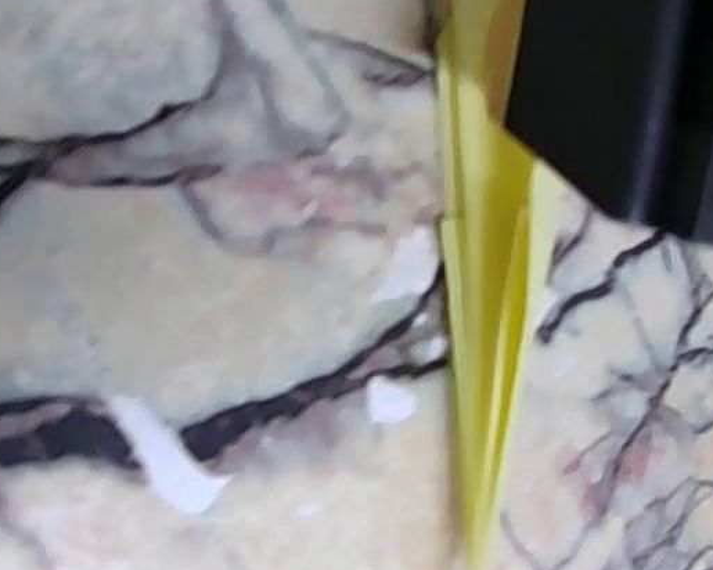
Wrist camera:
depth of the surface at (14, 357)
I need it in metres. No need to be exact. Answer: Around 0.15 m
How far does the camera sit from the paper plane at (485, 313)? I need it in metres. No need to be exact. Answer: Around 0.23 m
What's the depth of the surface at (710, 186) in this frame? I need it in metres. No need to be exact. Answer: Around 0.15 m
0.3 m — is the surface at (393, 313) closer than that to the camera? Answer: Yep
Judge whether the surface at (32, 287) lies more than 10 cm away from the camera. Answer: Yep
